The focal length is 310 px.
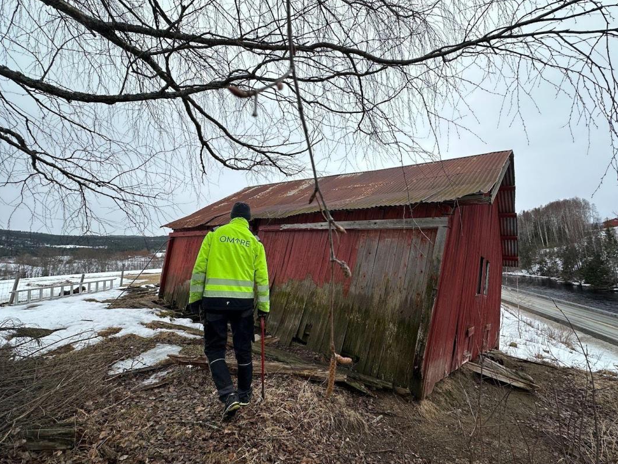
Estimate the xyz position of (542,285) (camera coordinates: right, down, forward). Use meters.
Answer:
(32.84, 7.50, 42.05)

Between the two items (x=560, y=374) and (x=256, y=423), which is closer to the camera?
(x=256, y=423)

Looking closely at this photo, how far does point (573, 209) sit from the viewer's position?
20.1 metres

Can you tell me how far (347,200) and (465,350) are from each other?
14.8 feet

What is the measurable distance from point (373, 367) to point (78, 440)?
401 centimetres

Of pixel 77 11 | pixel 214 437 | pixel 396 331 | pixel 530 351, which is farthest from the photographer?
pixel 530 351

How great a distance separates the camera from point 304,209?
22.7ft

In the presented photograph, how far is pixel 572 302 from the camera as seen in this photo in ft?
99.9

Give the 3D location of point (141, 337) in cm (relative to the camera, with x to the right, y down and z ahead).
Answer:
(-349, 220, 649)

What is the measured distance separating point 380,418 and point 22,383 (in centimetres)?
450

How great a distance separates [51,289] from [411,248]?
19.9m

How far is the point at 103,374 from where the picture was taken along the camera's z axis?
4436 mm

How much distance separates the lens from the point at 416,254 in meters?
5.37

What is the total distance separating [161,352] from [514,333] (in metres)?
17.5

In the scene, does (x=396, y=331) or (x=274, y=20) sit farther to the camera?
(x=396, y=331)

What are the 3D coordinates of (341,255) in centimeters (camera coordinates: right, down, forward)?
(69, 50, 629)

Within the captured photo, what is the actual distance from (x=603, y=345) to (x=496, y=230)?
44.1 ft

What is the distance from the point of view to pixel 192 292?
3543mm

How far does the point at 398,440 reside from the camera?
151 inches

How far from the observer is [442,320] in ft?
17.8

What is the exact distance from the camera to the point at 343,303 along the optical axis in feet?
19.6

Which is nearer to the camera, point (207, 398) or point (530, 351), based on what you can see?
point (207, 398)

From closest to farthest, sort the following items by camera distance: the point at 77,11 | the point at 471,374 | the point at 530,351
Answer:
the point at 77,11 → the point at 471,374 → the point at 530,351
